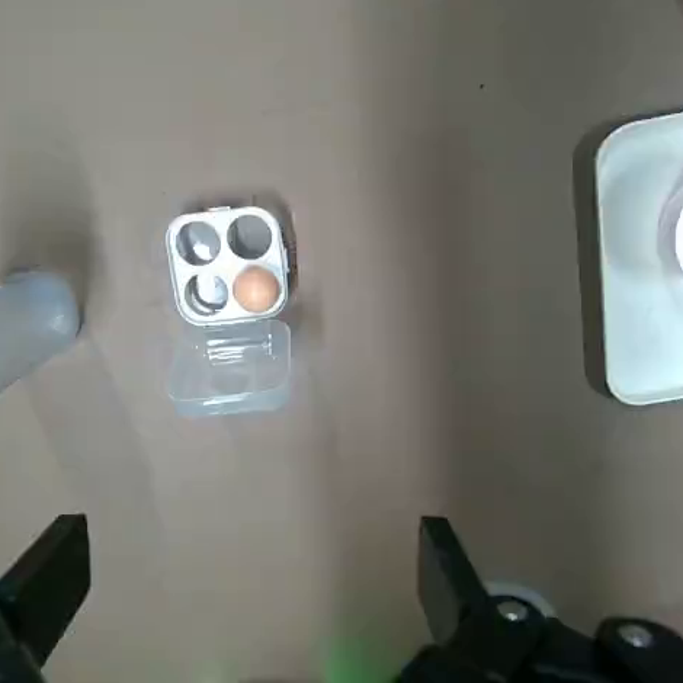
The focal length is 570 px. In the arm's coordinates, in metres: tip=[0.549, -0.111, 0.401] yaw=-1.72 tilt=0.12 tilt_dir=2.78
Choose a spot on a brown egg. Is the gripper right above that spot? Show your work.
Brown egg: pixel (257, 289)
Where the gripper would land: (295, 296)
Error right in the picture ≈ -0.032 m
Error up in the picture ≈ 0.014 m
Picture right, in the arm's axes = (cos(yaw), sin(yaw)) = (cos(-1.72), sin(-1.72)) = (-0.149, -0.989)
Picture up, in the arm's axes = (-sin(yaw), cos(yaw)) = (0.989, -0.149)
Move = error right × picture right + error up × picture up = -0.032 × (-0.149, -0.989) + 0.014 × (0.989, -0.149) = (0.019, 0.030) m
Goal = tip + move = (0.549, -0.111) + (0.019, 0.030) = (0.568, -0.081) m
Length of the move = √(0.019² + 0.030²) = 0.036 m
Lined up (within 0.02 m)? 0.036 ≥ 0.02, so no
